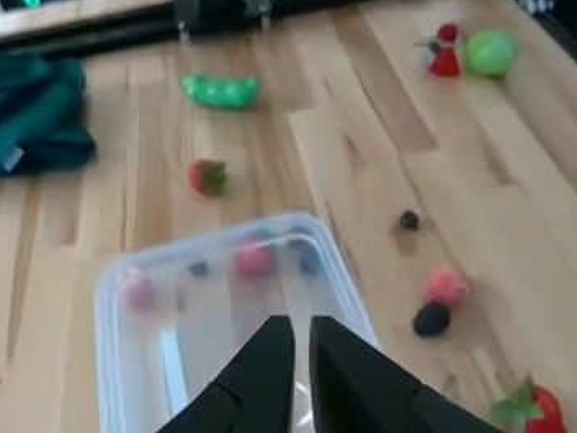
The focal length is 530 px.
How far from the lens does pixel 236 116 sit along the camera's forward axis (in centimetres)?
60.9

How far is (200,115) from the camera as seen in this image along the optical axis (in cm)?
61.8

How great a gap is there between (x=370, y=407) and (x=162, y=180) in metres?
0.504

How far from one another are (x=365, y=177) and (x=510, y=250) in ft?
0.490

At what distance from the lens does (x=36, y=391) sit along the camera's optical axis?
15.28 inches

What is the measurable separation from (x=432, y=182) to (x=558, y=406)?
236 mm

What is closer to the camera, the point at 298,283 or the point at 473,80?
the point at 298,283

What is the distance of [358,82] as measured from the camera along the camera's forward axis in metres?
0.632

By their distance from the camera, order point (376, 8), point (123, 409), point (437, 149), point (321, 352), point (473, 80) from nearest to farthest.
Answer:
point (321, 352) → point (123, 409) → point (437, 149) → point (473, 80) → point (376, 8)

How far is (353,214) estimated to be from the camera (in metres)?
0.489

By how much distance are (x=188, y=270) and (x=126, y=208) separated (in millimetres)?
113

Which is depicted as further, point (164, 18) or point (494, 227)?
point (164, 18)

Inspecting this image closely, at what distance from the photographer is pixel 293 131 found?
581 mm

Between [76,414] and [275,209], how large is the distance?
0.245m

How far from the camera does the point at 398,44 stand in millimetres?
678

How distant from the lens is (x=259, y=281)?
0.445m

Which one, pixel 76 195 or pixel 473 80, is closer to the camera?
pixel 76 195

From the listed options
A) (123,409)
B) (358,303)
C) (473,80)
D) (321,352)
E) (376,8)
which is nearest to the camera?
(321,352)

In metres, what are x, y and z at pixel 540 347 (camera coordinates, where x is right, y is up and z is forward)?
(0.180, -0.094, 0.381)

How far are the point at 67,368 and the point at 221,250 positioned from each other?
0.158 meters

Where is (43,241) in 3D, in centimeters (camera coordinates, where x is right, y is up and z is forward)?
(-23.9, -2.4, 50.3)

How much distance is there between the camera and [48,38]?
0.771 metres

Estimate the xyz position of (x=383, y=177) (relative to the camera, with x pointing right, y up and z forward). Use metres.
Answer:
(0.091, 0.037, 0.519)
